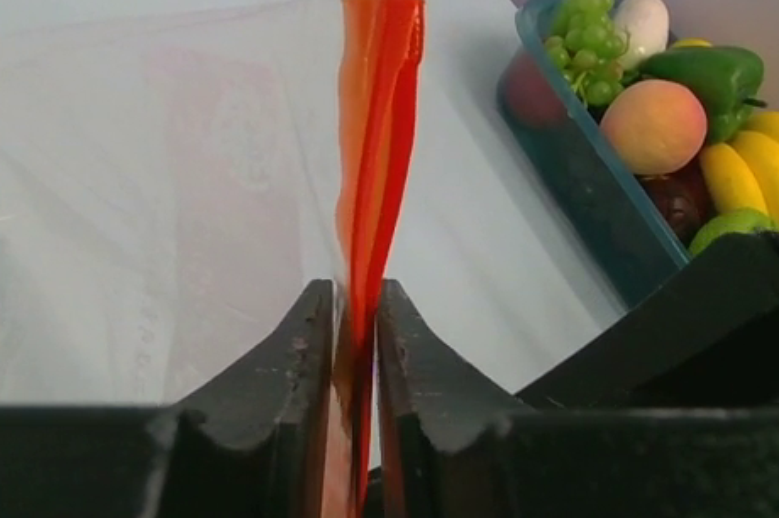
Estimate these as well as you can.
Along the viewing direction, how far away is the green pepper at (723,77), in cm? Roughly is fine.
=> About 50 cm.
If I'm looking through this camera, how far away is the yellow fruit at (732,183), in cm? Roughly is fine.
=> Estimated at 51 cm.
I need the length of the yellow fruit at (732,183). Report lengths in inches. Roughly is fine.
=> It's about 2 in long.
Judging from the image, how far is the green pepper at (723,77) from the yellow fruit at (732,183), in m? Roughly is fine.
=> About 0.08 m apart.
